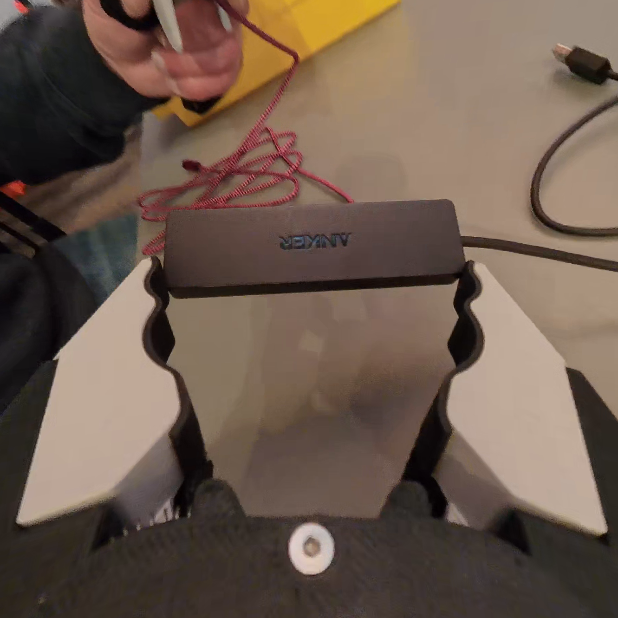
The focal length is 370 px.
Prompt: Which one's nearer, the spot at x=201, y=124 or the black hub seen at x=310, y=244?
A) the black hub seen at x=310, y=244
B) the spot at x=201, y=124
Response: A

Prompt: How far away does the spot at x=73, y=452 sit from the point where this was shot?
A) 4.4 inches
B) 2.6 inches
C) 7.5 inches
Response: B

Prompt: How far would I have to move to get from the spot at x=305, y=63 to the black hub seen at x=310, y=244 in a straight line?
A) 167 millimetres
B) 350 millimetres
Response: B

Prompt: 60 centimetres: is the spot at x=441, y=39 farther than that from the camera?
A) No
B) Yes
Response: A

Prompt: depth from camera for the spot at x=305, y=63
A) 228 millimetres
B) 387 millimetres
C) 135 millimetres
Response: B

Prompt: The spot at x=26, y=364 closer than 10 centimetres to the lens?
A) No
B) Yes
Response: A

